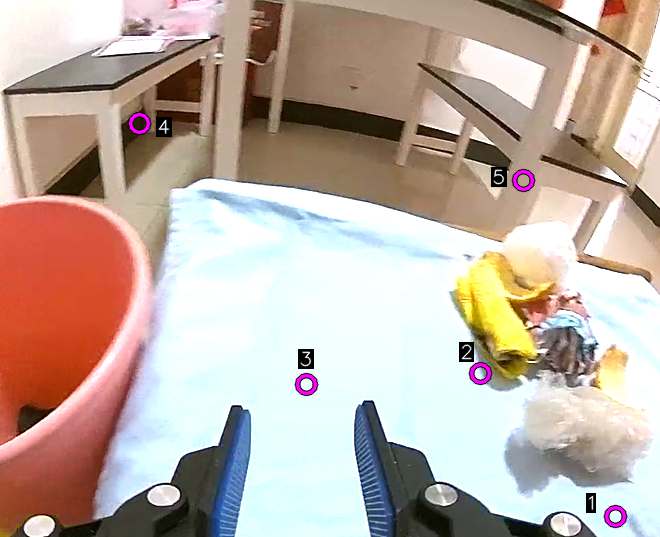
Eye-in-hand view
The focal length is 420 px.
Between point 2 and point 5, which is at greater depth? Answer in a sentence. I think point 5.
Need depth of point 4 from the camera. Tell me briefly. Roughly 157.4 cm from the viewpoint.
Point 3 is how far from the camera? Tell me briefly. 22.6 cm or so.
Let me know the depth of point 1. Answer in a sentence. It's roughly 17.9 cm from the lens.
